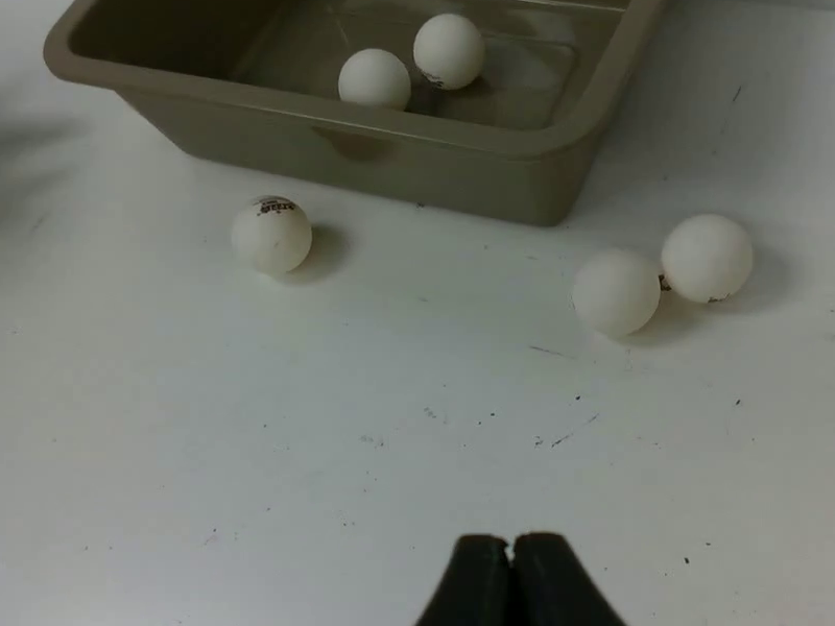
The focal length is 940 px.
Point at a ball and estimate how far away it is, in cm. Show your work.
Position in the image: (705, 250)
Edge pixels: (665, 272), (751, 243)
Size in pixels = sqrt((751 - 665)**2 + (272 - 243)**2) = 91 px
True size ~ 3.9 cm
Distance = focal length * true size / size in pixels = 940 * 3.9 / 91 = 40.3 cm
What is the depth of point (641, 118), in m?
0.516
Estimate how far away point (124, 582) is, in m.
0.425
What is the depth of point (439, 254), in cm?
49.2
